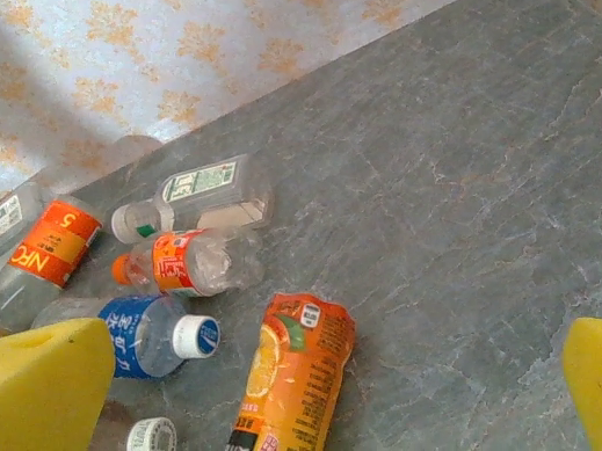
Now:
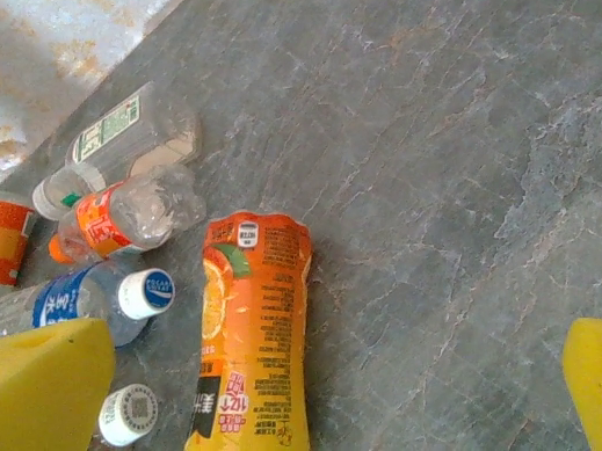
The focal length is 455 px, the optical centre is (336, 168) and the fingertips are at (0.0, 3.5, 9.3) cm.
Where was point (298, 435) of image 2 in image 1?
out of view
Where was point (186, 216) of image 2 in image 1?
[247, 277]
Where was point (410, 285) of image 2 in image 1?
[433, 402]
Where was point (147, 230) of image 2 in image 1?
[214, 281]
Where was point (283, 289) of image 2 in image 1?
[327, 372]
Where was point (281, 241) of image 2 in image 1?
[335, 329]
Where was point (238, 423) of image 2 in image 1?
out of view
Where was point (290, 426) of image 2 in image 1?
out of view
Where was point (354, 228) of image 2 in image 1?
[393, 335]
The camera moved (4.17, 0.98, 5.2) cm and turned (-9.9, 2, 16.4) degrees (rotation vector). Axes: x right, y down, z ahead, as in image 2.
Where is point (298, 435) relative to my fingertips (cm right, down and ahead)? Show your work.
In image 1: out of view, so can't triangulate
Depth by eye ≈ 22.2 cm
Right of the camera = (x − centre x) × depth ÷ focal length = (298 − 336) × 22.2 ÷ 455 = -1.9 cm
Down from the camera = (y − centre y) × depth ÷ focal length = (435 − 168) × 22.2 ÷ 455 = 13.0 cm
From the fingertips = (right, down, depth) − fingertips = (-1.9, 13.0, 22.2) − (0.0, 3.5, 9.3) = (-1.9, 9.5, 12.9) cm
If I closed now, would that point be between the fingertips? no
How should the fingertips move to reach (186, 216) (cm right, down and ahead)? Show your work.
In image 1: (247, 277)
Lens distortion: small
Corrected for the turn = (247, 277) rotated by (9.9, -2, -16.4) degrees = (256, 220)
Parallax in x = 256 − 186 = 70 px
Pixels from centre = 256 − 336 = -80 px
Depth = (focal length × move right − pixels from centre × move ahead) ÷ parallax = (455 × 4.17 − (-80) × 5.2) ÷ 70 = (1897.35 − (-416)) ÷ 70 = 2313.35 ÷ 70 = 33.0 cm
Right of the camera = (x − centre x) × depth ÷ focal length = (186 − 336) × 33.0 ÷ 455 = -10.9 cm
Down from the camera = (y − centre y) × depth ÷ focal length = (216 − 168) × 33.0 ÷ 455 = 3.5 cm
From the fingertips = (right, down, depth) − fingertips = (-10.9, 3.5, 33.0) − (0.0, 3.5, 9.3) = (-10.9, 0.0, 23.7) cm
If I closed now, would that point be between the fingertips? no
